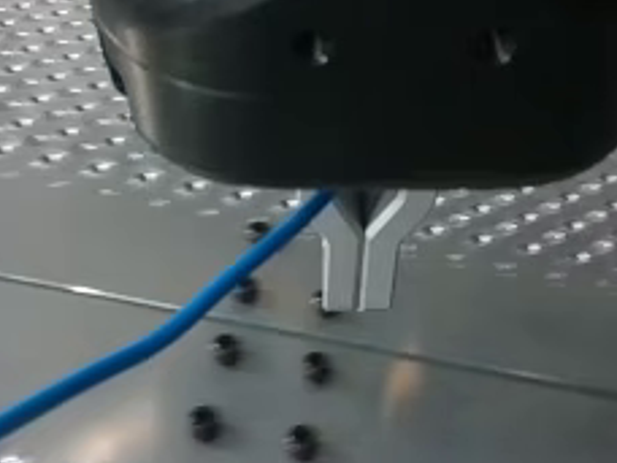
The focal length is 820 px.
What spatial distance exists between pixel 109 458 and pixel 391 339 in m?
0.10

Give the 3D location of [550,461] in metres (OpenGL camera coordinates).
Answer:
(0.075, -0.071, -0.256)

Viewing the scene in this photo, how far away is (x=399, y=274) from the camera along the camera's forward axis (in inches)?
12.27

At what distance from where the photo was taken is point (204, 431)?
9.51 inches

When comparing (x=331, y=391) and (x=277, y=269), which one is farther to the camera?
(x=277, y=269)

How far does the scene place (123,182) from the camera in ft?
1.09

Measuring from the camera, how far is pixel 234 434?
0.809ft

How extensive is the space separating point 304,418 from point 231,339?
1.42 inches

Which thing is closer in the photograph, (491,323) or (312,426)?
(312,426)

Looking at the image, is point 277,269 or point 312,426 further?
point 277,269

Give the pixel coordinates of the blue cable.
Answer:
[41,391]

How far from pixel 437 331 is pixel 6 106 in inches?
8.33

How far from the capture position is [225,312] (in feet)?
0.94

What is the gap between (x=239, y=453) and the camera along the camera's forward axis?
0.24m

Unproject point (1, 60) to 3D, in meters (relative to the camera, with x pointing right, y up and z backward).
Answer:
(-0.145, 0.080, -0.388)

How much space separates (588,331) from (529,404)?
0.05 meters

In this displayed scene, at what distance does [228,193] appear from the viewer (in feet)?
1.10

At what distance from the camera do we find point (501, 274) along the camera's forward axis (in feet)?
1.05
